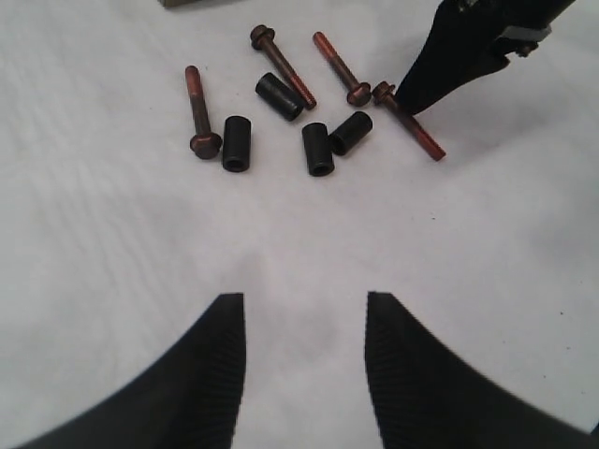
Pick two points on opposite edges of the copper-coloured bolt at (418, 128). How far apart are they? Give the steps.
Real size ≈ 7.1 cm
Edge pixels: (376, 86), (444, 154)
Apparent size = √((444 - 376)² + (154 - 86)²) = 96 px
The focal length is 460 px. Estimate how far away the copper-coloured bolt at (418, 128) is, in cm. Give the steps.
Depth = focal length × real size / apparent size = 460 × 7.1 / 96 = 34.0 cm
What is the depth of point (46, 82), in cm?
28.7
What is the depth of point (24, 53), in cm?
29.2
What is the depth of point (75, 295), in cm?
23.5
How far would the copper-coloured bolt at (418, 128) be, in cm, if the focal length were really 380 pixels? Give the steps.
Depth = focal length × real size / apparent size = 380 × 7.1 / 96 = 28.1 cm
